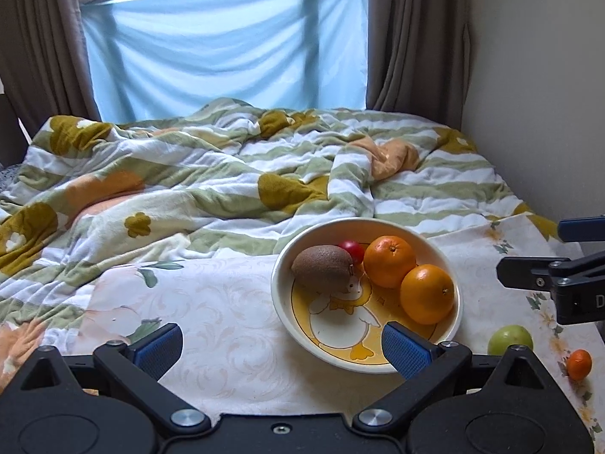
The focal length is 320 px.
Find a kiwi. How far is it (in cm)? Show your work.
Position in the image: (323, 268)
Edge pixels: (291, 269), (352, 269)
Size in pixels = 352 - 291 = 61 px
Physical size ≈ 6.2 cm
Depth = focal length × physical size / size in pixels = 320 × 6.2 / 61 = 32.5 cm
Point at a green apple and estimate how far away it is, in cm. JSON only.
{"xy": [508, 336], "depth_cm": 24.0}
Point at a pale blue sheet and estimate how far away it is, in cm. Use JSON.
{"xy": [285, 43], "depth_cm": 119.6}
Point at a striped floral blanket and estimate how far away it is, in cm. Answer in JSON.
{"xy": [233, 178], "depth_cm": 77.6}
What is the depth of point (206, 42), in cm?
115.8
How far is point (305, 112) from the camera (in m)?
1.156
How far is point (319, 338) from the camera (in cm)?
29.7
